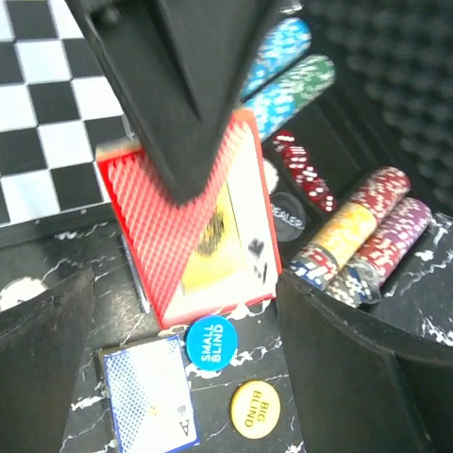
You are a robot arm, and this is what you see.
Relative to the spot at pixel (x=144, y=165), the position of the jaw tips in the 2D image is lower.
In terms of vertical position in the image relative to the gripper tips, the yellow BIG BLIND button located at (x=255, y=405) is further down.
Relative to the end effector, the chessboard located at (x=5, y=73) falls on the left.
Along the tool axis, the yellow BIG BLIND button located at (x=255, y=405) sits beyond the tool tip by 1.6 cm.
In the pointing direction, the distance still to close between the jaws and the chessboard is 19.8 cm.
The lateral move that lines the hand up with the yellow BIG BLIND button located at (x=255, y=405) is 6.4 cm right.
